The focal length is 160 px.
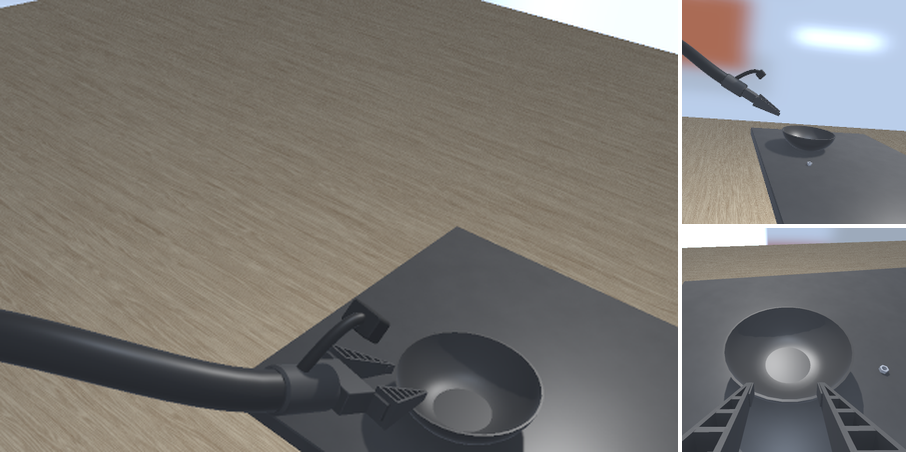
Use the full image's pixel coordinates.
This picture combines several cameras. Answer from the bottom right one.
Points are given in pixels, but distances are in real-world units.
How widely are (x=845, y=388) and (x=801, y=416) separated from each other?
85 mm

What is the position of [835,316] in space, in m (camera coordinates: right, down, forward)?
(0.103, -0.057, 0.407)

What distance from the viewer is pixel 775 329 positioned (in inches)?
12.87

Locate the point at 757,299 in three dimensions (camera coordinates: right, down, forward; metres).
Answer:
(-0.102, -0.115, 0.455)

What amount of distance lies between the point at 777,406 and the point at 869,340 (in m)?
0.235

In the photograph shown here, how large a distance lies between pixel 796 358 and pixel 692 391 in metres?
0.175

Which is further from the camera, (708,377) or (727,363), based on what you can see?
(708,377)

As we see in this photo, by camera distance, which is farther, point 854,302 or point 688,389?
point 854,302

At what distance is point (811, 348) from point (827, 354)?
0.117ft

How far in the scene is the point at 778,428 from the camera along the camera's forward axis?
21.5 cm

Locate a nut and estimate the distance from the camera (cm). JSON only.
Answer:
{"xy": [884, 368], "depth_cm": 29.4}

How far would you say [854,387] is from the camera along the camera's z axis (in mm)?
265

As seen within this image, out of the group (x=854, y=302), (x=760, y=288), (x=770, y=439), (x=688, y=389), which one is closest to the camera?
(x=770, y=439)

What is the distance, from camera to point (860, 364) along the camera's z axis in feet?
0.990

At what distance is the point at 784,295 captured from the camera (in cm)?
47.6

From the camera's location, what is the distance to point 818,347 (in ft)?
1.011

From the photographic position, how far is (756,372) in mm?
266

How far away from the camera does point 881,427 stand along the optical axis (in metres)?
0.223
